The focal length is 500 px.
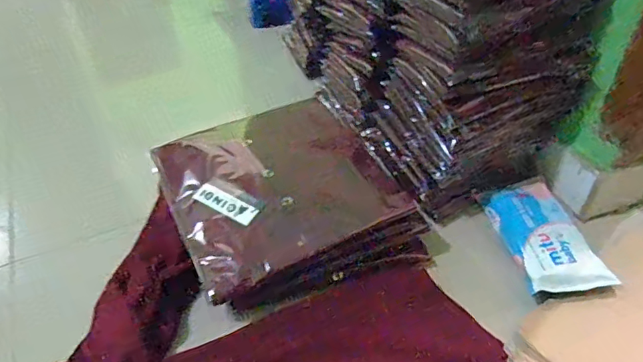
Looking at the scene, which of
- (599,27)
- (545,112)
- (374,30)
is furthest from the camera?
(374,30)

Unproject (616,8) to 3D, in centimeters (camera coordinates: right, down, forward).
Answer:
(34.0, -19.9, 58.1)

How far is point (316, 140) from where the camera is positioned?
691mm

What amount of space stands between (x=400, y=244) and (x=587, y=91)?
306 mm

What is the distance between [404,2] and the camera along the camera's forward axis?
0.650 metres

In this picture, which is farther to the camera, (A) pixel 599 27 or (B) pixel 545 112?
(B) pixel 545 112

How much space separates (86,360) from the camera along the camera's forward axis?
21.47 inches

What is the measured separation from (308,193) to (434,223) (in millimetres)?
189

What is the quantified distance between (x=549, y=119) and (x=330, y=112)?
30.2 centimetres

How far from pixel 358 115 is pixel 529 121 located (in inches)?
10.00

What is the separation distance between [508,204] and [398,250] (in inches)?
7.12

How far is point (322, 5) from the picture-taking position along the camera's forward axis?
0.873 meters

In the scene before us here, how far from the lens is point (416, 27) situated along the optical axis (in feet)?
2.126

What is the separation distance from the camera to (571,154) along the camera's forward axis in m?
0.687

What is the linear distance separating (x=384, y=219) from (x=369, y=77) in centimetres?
25.5

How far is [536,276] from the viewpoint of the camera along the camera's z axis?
60.7cm

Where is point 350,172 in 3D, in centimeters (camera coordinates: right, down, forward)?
(3.8, -1.1, 65.2)

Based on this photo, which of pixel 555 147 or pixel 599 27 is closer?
pixel 599 27

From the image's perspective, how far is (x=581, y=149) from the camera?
0.678m

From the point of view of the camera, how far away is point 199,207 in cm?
62.9

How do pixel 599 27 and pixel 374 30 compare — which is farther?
pixel 374 30

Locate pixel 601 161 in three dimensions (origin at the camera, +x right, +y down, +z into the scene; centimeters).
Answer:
(37.6, -2.6, 67.6)

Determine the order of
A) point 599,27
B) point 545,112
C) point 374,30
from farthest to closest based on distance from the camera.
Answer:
1. point 374,30
2. point 545,112
3. point 599,27
